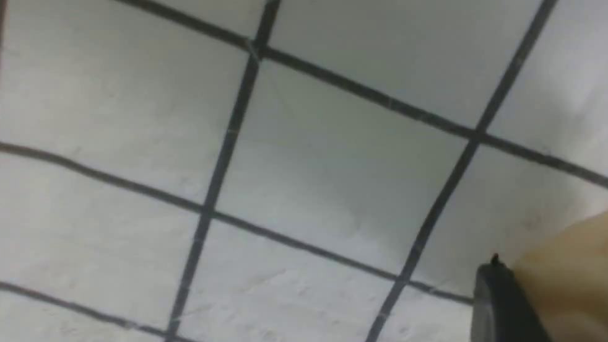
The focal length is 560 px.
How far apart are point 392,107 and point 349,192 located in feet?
0.072

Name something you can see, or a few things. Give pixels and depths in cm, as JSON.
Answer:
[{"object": "cream-white dumpling", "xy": [596, 263], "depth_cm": 10.1}]

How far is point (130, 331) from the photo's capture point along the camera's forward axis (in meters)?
0.147

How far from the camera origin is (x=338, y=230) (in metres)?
0.129

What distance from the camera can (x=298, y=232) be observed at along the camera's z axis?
0.426 feet

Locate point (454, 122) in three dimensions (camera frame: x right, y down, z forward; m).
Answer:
(0.031, -0.010, 0.116)

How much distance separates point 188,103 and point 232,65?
0.013 meters

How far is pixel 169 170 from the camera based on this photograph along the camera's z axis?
0.126 m

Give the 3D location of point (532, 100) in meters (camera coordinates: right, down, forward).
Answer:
(0.046, -0.014, 0.112)

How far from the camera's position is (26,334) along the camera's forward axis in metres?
0.150

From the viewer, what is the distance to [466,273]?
131 millimetres

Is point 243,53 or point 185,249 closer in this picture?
point 243,53

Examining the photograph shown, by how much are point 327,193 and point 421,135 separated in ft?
0.080

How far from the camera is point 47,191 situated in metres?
0.131

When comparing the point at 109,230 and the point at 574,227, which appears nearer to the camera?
the point at 574,227

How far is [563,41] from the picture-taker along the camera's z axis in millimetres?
107

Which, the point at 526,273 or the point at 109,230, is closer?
the point at 526,273

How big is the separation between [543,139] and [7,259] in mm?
127
